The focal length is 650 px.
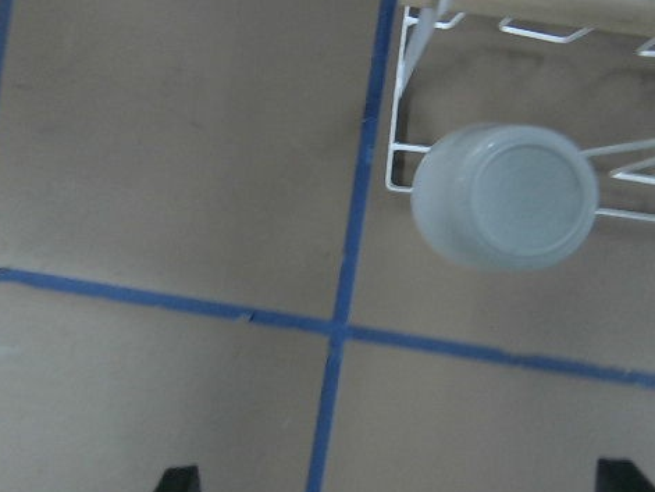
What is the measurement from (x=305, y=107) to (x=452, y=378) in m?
0.196

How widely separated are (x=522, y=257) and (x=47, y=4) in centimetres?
33.8

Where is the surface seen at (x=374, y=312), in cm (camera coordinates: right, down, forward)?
(3.0, 4.2, 41.2)

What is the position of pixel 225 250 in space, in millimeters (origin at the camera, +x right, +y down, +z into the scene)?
(-64, 3, 413)

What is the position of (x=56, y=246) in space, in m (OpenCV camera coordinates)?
(-0.172, 0.000, 0.417)

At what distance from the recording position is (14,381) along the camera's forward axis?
1.378 ft

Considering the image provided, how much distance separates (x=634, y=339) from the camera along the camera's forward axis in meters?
0.407

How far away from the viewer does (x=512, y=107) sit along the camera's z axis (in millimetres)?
404

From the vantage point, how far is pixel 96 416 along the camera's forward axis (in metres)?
0.419

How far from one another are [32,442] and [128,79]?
0.240 metres

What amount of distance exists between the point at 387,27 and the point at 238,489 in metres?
0.310

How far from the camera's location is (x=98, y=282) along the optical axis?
41.6 cm

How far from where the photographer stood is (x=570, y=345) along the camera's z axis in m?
0.409

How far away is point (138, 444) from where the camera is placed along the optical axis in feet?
1.375

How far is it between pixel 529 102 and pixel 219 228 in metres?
0.212

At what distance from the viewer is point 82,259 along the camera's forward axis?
1.366 ft

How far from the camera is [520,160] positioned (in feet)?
0.807
